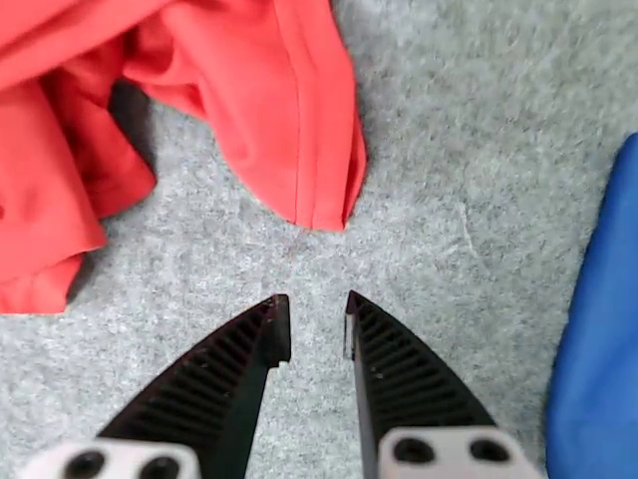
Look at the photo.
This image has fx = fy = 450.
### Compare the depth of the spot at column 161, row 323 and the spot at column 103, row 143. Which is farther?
the spot at column 161, row 323

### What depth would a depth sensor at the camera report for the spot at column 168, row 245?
around 18.0cm

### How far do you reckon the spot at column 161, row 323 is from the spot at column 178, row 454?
around 13.0cm

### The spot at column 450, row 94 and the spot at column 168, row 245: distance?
around 11.9cm

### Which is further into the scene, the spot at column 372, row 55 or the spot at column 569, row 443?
the spot at column 569, row 443

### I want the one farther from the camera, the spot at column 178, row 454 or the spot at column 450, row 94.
the spot at column 450, row 94

